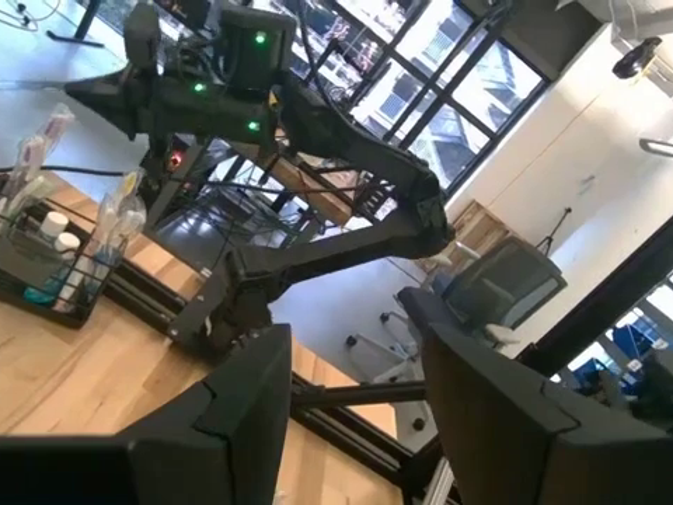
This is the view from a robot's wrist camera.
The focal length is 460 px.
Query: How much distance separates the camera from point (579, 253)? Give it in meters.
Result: About 4.18 m.
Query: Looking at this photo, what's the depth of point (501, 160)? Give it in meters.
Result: About 4.36 m.
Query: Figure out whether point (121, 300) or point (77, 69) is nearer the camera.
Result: Point (121, 300).
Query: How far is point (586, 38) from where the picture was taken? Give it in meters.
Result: About 4.04 m.
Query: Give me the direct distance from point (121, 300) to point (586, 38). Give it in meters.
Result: About 4.67 m.
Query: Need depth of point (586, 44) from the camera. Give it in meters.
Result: About 4.05 m.
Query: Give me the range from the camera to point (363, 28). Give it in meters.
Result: About 3.92 m.
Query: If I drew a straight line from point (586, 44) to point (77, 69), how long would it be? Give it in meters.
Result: About 4.33 m.
